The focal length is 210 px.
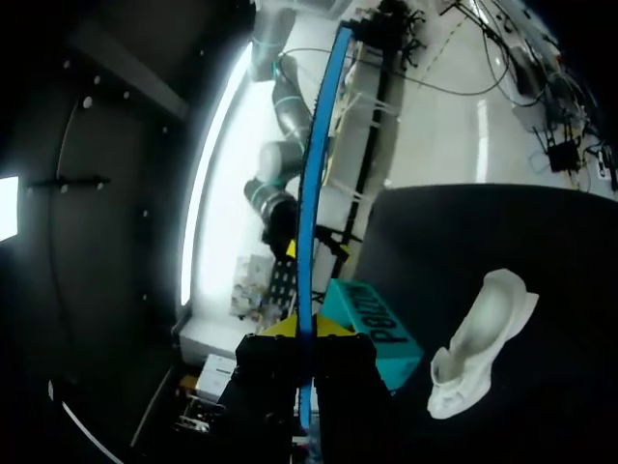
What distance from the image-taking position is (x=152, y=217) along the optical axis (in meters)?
2.50

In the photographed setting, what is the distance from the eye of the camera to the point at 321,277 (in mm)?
3340

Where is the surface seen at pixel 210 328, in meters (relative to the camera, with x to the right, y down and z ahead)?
(-1.804, 1.690, 3.209)

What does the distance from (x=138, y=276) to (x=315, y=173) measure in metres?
3.60

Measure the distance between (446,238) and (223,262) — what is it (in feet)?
10.65

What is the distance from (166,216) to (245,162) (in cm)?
152.9

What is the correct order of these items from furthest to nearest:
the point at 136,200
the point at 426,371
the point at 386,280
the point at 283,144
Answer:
the point at 136,200 → the point at 386,280 → the point at 283,144 → the point at 426,371

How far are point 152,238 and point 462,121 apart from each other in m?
4.21

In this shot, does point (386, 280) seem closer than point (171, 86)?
Yes

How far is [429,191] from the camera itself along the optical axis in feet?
1.66

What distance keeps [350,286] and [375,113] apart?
3.37 meters

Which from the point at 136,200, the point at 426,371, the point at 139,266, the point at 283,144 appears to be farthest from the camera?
the point at 139,266

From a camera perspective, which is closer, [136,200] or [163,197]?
[136,200]

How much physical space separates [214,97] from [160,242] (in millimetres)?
2453

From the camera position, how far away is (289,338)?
85mm

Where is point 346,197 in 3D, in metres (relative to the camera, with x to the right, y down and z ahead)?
(0.591, -0.613, 3.115)

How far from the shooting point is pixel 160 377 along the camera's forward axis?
7.246 ft

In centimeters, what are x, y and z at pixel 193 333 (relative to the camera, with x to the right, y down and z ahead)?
(-202.3, 171.0, 289.5)

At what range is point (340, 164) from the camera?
3045 millimetres

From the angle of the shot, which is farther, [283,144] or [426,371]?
[283,144]

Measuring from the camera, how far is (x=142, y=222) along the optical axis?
7.603 ft

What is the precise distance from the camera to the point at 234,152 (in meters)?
2.79

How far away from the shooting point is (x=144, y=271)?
2.49 m
